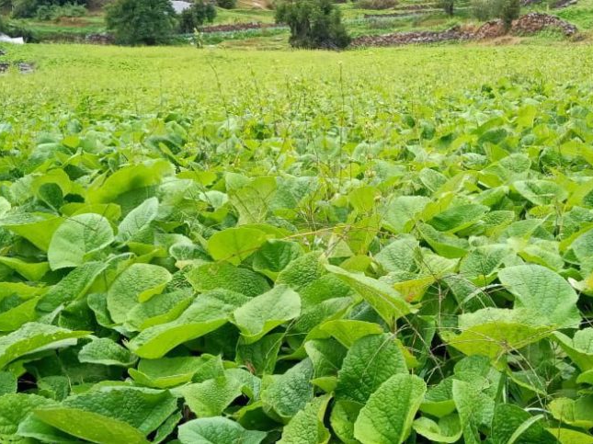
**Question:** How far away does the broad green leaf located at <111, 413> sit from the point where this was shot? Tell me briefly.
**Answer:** It's 144 cm away.

